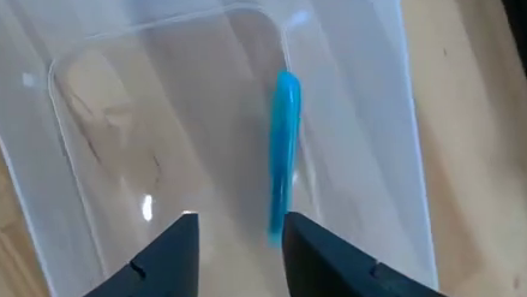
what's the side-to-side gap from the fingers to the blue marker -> 2.6 centimetres right
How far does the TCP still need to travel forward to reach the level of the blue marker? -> 8.7 centimetres
